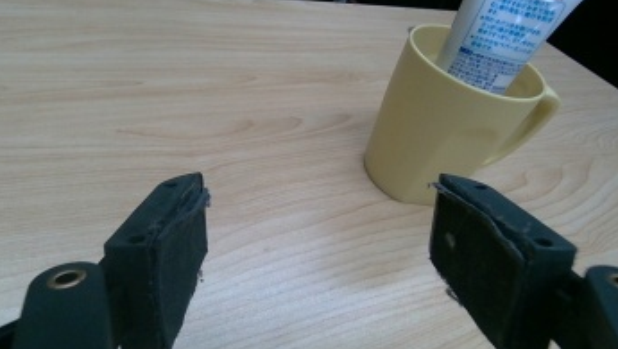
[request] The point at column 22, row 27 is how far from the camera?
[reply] About 31.1 centimeters from the camera.
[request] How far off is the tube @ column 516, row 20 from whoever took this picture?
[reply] Maybe 21.5 centimeters.
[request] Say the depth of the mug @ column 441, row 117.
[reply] The depth is 23.1 centimeters.
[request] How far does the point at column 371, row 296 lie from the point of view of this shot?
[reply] Approximately 22.5 centimeters.
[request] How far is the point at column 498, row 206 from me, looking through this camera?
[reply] It's roughly 8.4 centimeters from the lens.
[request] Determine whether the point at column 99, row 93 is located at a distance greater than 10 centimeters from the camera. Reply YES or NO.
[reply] YES
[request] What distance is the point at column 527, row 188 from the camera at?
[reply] The camera is 34.1 centimeters from the point at column 527, row 188.
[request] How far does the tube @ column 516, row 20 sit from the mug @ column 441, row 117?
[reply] Best guess: 6.2 centimeters.
